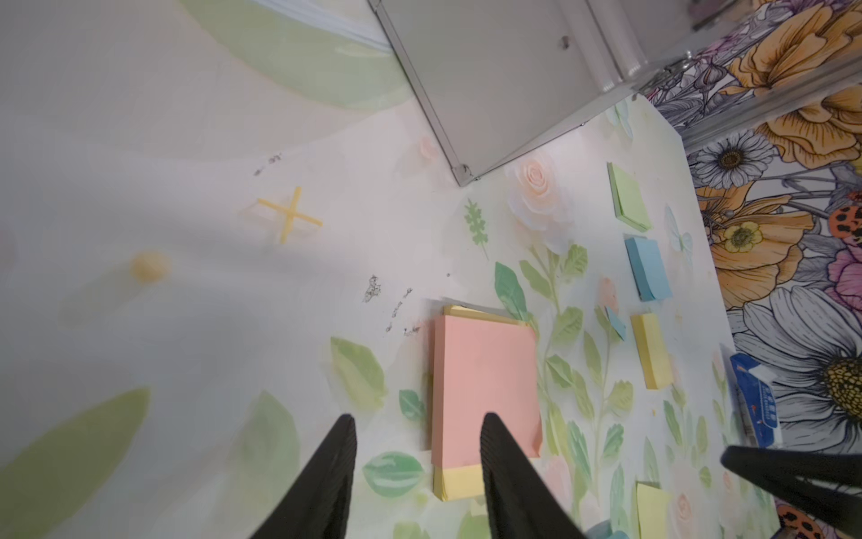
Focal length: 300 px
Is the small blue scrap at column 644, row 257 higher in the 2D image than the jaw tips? Yes.
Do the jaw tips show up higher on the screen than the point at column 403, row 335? No.
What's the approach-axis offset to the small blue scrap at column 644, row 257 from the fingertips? 29.0 centimeters.
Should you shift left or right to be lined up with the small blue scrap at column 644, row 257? Right.
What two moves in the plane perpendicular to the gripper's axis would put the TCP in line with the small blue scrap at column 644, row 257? Right: 29.1 centimeters, down: 8.6 centimeters.
